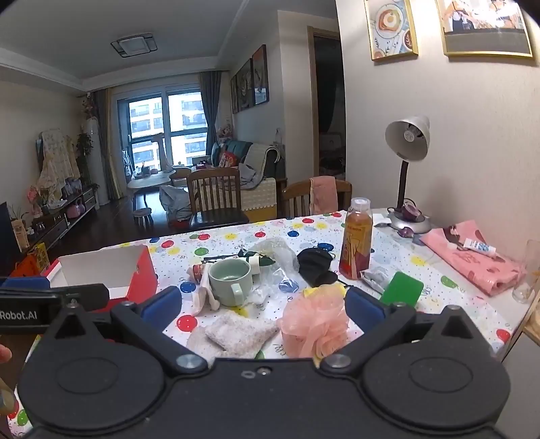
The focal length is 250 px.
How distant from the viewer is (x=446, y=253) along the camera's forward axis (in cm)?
58.6

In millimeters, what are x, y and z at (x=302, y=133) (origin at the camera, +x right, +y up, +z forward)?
(358, 931, 2261)

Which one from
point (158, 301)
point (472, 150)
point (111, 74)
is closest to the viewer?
point (158, 301)

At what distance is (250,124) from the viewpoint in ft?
10.840

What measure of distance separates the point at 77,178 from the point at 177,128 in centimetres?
223.0

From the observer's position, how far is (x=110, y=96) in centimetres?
368.8

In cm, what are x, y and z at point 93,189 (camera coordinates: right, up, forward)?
(-307.9, 73.6, 373.6)

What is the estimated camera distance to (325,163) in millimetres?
3784

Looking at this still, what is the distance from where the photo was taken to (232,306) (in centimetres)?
49.4

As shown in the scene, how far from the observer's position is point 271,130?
8.345 feet

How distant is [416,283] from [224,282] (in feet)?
1.215

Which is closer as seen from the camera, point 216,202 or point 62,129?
point 216,202

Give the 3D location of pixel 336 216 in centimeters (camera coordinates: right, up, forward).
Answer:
(26.6, 5.2, 91.5)

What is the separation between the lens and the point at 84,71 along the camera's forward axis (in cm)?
267.8

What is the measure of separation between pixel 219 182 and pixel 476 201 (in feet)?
5.990

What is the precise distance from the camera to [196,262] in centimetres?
66.7

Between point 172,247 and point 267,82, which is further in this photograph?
point 267,82

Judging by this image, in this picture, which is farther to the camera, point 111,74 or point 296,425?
point 111,74

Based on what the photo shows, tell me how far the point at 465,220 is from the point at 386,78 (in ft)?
2.346

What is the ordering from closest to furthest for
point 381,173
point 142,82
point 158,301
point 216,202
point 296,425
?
point 296,425
point 158,301
point 381,173
point 216,202
point 142,82

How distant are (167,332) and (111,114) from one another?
5091mm

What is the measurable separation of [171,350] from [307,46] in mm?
2627

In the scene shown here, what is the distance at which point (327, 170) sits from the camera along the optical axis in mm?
3607
